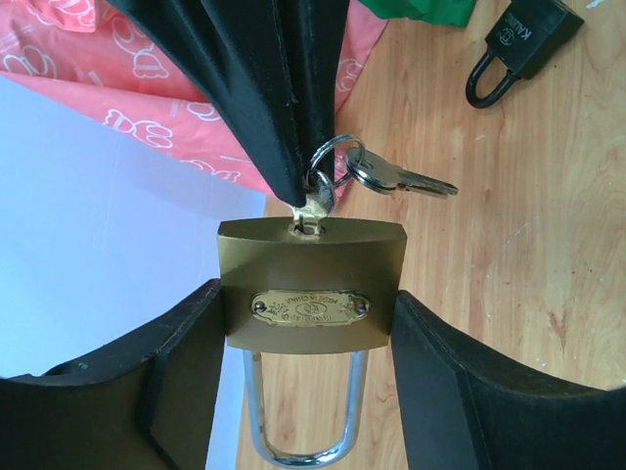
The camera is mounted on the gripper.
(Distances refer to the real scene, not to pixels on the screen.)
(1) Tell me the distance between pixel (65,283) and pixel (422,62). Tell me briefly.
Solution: Pixel (65,283) and pixel (422,62) are 54 centimeters apart.
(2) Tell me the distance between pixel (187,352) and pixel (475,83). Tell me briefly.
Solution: Pixel (187,352) and pixel (475,83) are 34 centimeters apart.
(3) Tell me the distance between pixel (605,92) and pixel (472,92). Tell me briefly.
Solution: Pixel (605,92) and pixel (472,92) are 10 centimeters apart.
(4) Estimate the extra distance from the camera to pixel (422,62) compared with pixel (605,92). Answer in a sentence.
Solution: Behind pixel (605,92), at a greater camera distance, sits pixel (422,62), by 16 centimeters.
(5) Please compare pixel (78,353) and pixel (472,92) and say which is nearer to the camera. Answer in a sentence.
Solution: Measured from the camera, the closer of pixel (78,353) and pixel (472,92) is pixel (472,92).
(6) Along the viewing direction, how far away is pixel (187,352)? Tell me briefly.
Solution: Pixel (187,352) has a depth from the camera of 9 centimeters.
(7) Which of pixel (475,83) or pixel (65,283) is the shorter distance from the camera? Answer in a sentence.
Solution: The nearer to the camera, of pixel (475,83) and pixel (65,283), is pixel (475,83).
